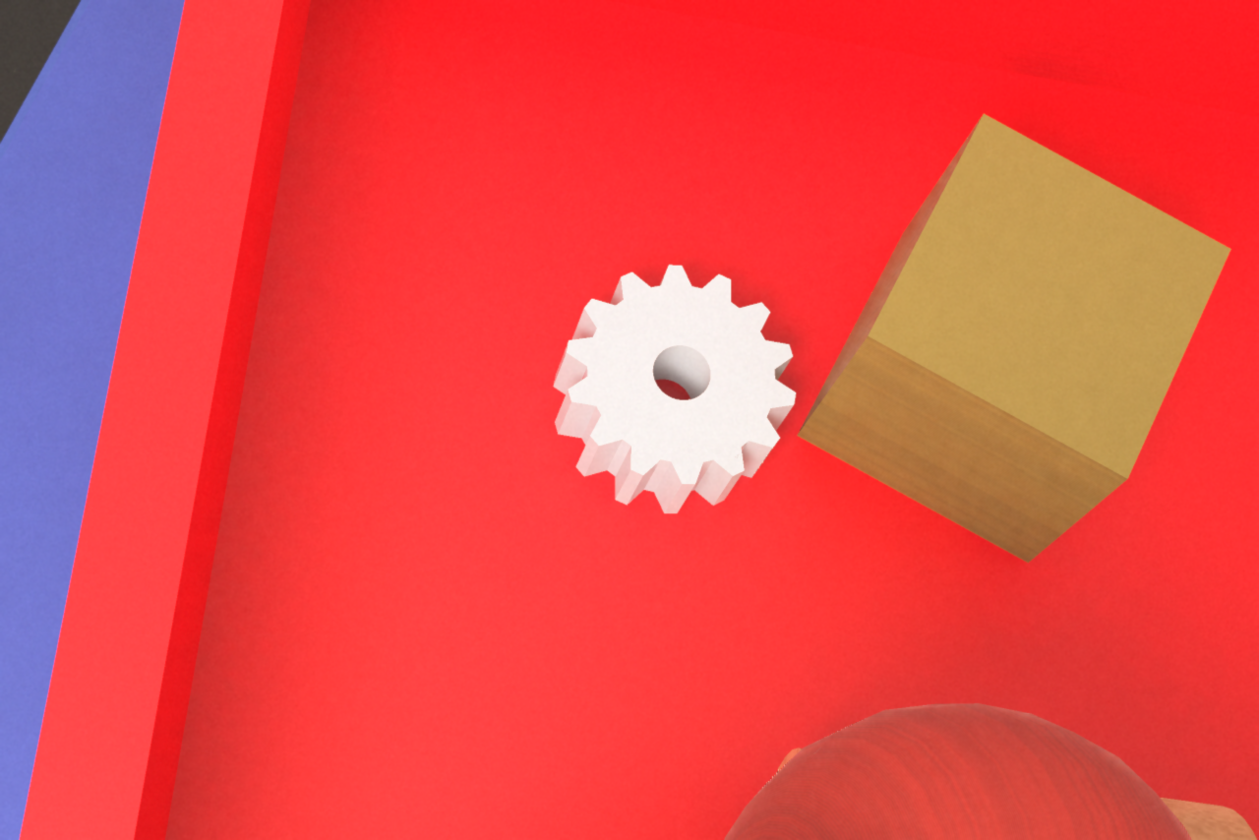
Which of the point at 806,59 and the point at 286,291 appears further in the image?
the point at 806,59

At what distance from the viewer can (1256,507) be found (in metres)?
0.38

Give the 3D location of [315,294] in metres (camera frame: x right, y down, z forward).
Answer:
(-0.052, -0.021, 0.367)

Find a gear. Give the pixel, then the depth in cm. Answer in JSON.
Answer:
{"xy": [689, 357], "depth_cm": 36.2}

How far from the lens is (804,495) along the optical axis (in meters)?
0.37

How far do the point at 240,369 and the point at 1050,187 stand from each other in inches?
5.07

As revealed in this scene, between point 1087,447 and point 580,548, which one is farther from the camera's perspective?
point 580,548

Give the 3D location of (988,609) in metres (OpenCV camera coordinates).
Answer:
(0.059, 0.031, 0.369)

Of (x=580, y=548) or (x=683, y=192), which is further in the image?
(x=683, y=192)

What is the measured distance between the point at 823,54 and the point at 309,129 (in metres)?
0.09

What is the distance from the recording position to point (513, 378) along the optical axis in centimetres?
36.8

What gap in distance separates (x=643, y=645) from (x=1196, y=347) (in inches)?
4.54

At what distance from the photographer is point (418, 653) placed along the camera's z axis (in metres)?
0.35

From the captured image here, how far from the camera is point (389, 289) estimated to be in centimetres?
37.0

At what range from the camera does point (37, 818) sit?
0.857ft

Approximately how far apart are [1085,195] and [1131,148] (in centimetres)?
6.2

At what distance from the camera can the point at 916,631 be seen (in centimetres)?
36.5

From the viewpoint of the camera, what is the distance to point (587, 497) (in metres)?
0.36
